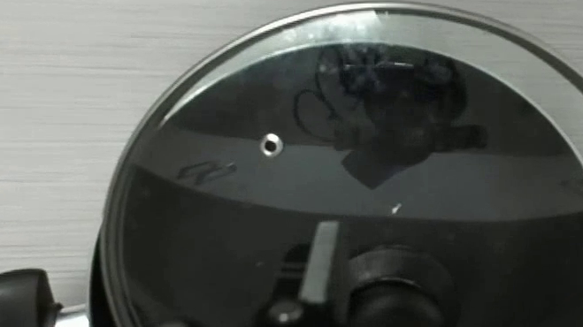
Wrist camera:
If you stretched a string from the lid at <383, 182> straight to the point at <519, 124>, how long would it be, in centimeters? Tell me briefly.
Roughly 6.3 cm in a straight line.
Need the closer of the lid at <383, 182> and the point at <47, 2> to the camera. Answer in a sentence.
The lid at <383, 182> is in front.
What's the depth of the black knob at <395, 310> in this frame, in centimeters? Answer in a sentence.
The black knob at <395, 310> sits about 23.7 cm away.
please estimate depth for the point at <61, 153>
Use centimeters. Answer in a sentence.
It's about 39.1 cm away.
